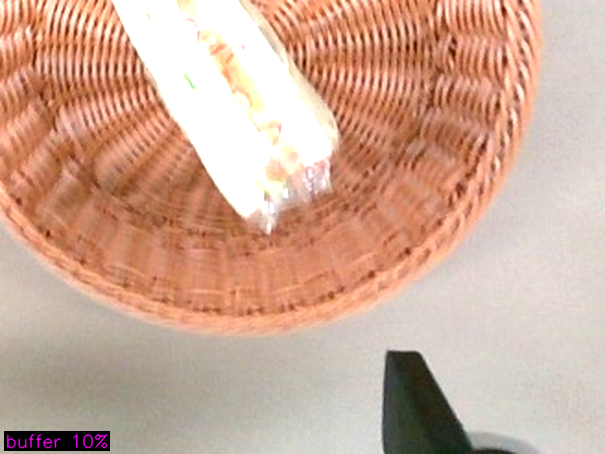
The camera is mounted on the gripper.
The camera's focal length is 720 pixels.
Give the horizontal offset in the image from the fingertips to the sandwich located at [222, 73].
0.9 cm right
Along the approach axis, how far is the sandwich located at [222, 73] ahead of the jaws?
15.4 cm
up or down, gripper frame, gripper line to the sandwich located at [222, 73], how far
5.3 cm up
